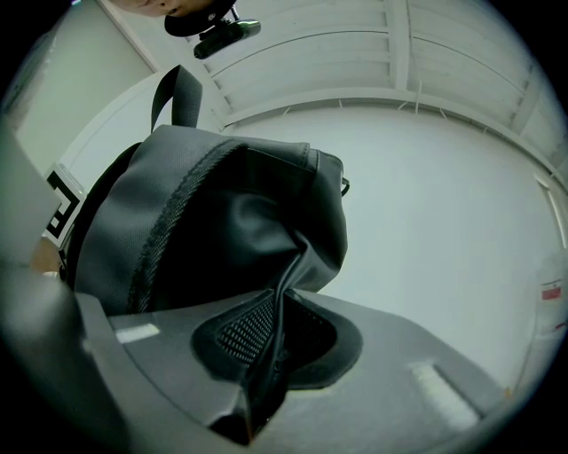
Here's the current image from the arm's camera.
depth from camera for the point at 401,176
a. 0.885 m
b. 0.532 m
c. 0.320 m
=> b
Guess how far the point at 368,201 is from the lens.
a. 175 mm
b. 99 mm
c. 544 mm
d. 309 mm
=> c
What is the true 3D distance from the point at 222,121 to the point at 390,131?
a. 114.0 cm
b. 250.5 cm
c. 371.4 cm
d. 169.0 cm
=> d
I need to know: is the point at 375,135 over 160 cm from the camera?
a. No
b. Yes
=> a
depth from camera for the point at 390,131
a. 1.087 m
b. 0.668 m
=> b
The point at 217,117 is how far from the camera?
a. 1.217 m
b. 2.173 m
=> a
